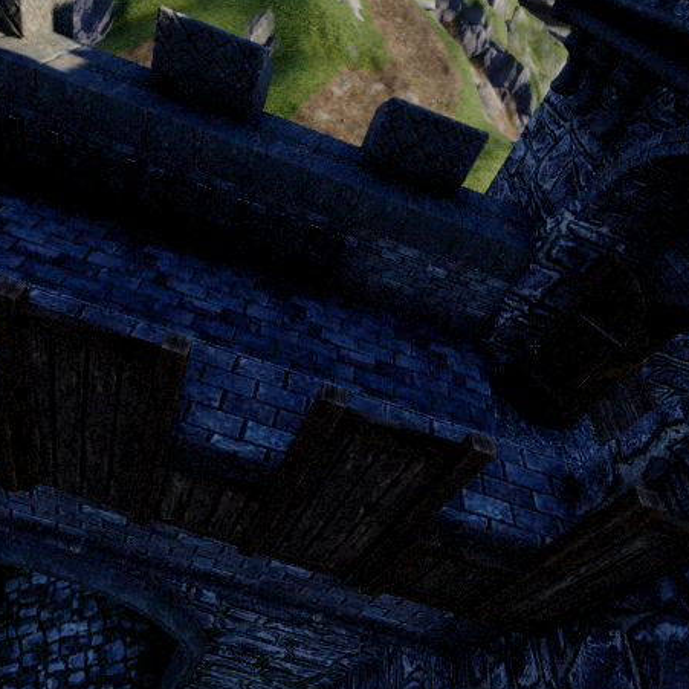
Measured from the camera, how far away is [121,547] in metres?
5.19

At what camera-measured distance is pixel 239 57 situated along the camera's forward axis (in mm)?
5576

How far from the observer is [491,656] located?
545cm

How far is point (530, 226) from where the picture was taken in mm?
7041

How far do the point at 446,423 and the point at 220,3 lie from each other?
42.1m

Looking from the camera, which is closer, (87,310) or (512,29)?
(87,310)

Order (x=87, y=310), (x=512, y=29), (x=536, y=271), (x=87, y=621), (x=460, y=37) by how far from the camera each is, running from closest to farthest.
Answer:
(x=87, y=310) → (x=536, y=271) → (x=87, y=621) → (x=460, y=37) → (x=512, y=29)

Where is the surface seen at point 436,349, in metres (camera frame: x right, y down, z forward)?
(1.29, 0.02, 7.18)

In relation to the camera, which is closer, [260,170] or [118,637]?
[260,170]

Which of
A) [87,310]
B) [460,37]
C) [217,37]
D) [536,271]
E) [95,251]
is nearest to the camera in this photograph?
[87,310]

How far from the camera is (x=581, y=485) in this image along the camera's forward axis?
4616 mm

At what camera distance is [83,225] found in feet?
20.3

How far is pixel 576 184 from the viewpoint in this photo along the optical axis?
6367 mm

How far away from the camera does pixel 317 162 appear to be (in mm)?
6083

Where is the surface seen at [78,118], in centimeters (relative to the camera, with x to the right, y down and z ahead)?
(-333, -284, 561)

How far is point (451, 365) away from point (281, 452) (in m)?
3.74

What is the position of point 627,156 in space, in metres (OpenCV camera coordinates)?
(3.10, -2.10, 5.43)

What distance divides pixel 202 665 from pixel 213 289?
7.37m

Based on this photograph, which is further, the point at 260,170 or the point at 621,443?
the point at 260,170

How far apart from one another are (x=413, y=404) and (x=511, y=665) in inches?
105

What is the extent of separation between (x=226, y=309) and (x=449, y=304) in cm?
321

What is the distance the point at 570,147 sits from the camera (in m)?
6.77

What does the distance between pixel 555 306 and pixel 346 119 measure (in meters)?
27.6
